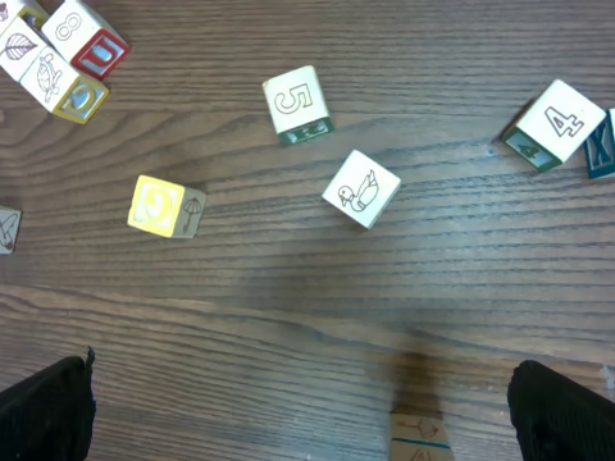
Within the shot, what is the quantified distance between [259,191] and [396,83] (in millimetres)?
103

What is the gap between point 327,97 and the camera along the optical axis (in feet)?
0.818

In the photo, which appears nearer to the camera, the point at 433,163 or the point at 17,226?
the point at 433,163

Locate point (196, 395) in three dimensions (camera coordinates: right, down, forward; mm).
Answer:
(-69, 103, 260)

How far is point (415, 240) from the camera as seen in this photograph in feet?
0.781

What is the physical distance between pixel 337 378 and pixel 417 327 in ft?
0.182

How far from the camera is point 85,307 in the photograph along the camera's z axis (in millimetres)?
276

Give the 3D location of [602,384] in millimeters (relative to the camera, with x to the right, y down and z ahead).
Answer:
(158, 82, 218)

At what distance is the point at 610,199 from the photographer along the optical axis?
0.220 m

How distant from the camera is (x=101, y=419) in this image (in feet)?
0.892

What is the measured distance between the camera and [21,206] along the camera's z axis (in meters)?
0.287

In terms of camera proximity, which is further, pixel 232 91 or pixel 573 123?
pixel 232 91

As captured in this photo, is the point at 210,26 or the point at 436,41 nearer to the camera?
the point at 436,41

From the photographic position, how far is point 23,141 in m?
0.288

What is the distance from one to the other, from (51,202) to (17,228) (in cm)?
3.1

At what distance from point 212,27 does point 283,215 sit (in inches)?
5.12

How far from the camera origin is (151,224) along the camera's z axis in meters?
0.236

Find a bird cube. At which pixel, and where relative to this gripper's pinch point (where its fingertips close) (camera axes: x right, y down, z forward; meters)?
(361, 190), offset (0.028, -0.055, 0.120)
